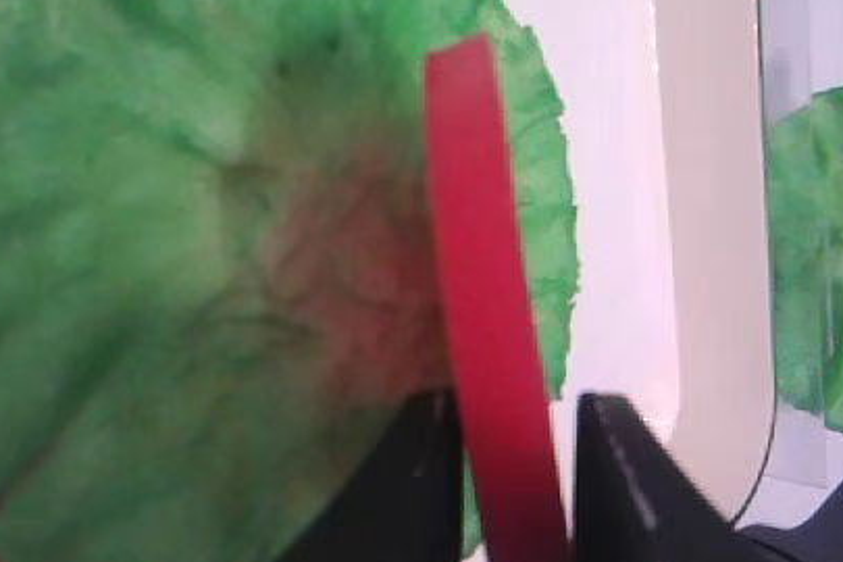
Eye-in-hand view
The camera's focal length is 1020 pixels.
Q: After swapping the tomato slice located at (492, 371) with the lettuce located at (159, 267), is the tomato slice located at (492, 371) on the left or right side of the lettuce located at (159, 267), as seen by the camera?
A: left
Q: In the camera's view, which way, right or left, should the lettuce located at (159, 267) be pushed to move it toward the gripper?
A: right
